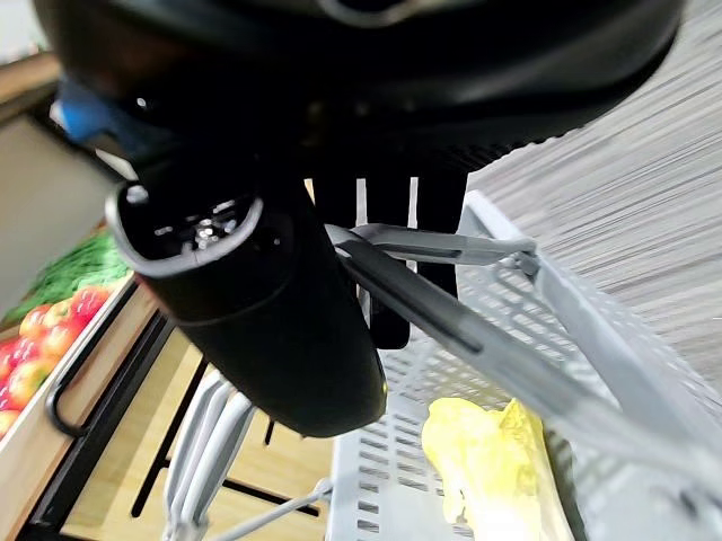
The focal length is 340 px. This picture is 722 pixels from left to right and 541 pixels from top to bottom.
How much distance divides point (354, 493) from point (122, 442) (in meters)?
0.386

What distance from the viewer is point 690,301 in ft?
1.949

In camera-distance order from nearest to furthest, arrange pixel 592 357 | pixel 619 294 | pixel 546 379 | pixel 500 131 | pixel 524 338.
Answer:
pixel 500 131 < pixel 546 379 < pixel 592 357 < pixel 524 338 < pixel 619 294

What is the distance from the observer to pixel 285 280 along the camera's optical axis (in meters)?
0.053

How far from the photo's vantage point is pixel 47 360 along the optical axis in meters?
0.450

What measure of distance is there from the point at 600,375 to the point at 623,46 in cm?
13.8

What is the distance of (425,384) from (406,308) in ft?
0.896

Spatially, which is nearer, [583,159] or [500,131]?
[500,131]

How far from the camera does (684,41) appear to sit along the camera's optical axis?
0.953 m

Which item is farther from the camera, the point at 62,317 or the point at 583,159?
the point at 583,159

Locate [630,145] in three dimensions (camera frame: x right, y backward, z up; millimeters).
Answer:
(692, -872, 342)

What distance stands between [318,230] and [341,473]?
0.874ft

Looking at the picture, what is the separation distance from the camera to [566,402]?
0.255 ft

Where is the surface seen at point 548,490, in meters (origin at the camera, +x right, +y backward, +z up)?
(0.134, -0.242, -0.150)

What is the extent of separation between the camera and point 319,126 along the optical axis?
0.052 m

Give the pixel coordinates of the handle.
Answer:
(451, 321)

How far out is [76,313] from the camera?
0.515m

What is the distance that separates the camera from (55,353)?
462 millimetres
